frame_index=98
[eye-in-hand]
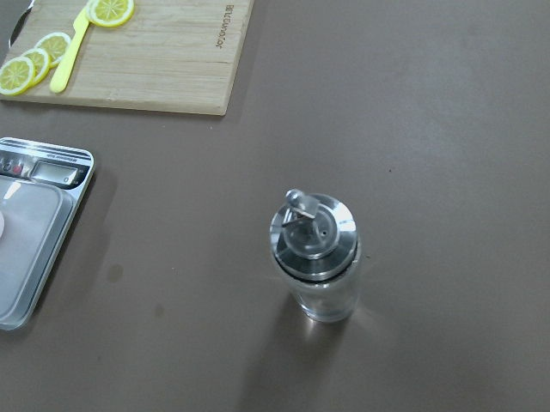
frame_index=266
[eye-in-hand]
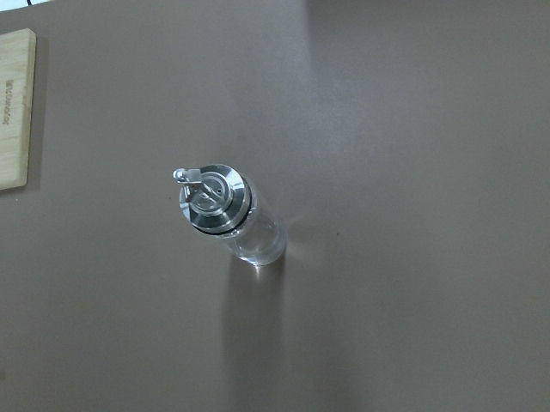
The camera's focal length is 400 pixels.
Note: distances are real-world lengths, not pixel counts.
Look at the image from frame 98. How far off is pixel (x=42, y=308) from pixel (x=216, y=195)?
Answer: About 0.219 meters
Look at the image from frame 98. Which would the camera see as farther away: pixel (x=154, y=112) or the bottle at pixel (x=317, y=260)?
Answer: Pixel (x=154, y=112)
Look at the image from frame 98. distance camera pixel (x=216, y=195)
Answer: About 0.435 meters
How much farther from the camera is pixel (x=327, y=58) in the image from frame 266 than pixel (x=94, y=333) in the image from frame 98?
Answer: 0.094 meters
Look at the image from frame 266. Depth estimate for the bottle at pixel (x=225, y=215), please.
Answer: About 0.290 meters
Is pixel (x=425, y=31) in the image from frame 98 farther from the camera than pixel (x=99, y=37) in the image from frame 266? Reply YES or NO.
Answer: NO
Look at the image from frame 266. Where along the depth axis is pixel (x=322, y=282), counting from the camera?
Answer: About 0.422 meters
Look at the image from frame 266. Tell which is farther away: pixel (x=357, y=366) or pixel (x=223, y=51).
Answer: Pixel (x=223, y=51)
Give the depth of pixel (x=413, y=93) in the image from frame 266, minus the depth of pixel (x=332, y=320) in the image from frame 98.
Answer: 0.101 meters
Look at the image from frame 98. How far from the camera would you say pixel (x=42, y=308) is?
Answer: About 0.419 meters
